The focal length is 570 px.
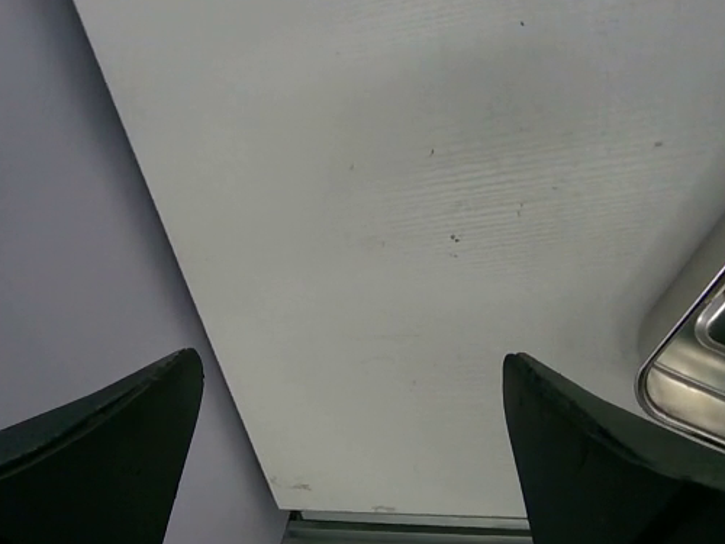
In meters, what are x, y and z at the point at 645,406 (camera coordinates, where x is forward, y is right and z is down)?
(0.294, 0.150, 0.071)

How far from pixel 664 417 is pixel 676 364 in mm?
45

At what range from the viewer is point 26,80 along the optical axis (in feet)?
0.994

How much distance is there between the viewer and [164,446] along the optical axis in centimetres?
12.2

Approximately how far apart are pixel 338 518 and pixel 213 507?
0.115 metres

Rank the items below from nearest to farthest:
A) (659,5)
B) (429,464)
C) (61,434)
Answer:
(61,434)
(659,5)
(429,464)

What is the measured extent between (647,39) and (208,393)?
342 millimetres

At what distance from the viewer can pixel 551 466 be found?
107 mm

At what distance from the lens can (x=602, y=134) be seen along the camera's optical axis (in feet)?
0.922

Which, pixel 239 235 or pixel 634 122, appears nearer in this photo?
pixel 634 122

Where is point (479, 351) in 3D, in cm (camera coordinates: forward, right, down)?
(35.4, 7.3, 5.0)

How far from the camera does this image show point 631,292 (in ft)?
1.029

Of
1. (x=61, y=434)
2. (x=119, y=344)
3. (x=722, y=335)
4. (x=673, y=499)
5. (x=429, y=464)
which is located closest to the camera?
(x=673, y=499)

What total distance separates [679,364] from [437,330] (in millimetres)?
142

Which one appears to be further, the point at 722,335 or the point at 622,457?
the point at 722,335

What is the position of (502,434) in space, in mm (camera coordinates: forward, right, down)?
(379, 95, 110)

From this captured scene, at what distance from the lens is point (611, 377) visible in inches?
13.40

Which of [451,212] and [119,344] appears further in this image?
[119,344]

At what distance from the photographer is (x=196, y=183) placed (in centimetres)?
34.5

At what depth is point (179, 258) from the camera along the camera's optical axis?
37.3 centimetres

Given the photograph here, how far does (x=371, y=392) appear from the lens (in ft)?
1.273

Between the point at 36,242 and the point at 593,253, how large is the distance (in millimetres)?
298

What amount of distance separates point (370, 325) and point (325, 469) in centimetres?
14.0
